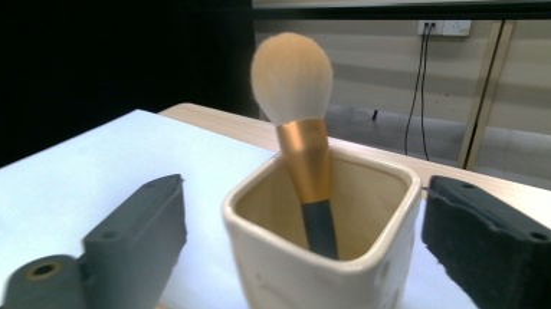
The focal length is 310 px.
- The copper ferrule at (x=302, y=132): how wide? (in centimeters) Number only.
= 2.4
